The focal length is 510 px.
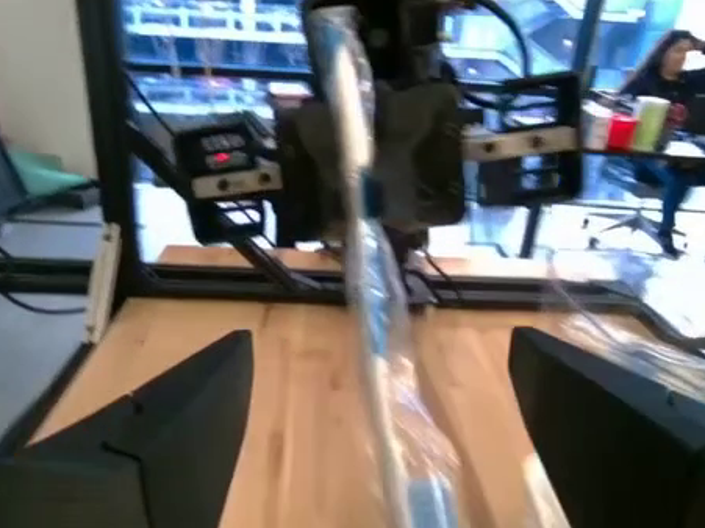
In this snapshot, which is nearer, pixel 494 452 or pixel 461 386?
pixel 494 452

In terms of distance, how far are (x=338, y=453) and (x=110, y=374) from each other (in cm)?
26.0

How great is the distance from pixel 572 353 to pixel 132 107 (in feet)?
1.999

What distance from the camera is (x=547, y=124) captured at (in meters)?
0.221

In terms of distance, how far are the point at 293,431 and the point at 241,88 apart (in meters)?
3.248

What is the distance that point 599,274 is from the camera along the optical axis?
0.789 meters

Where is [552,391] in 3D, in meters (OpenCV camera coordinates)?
(0.035, 0.022, 0.089)

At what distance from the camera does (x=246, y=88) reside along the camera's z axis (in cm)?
336.6

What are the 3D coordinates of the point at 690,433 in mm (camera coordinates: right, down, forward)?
(41, 21, 63)

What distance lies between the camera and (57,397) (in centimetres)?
49.4

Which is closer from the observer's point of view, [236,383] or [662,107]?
[236,383]

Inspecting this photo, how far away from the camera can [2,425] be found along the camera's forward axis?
0.456 metres

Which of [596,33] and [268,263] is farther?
[596,33]

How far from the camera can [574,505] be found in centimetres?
8.4

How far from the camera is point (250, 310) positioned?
0.672 metres

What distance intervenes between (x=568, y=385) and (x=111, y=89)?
2.006ft

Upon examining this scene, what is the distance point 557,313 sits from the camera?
0.686 m
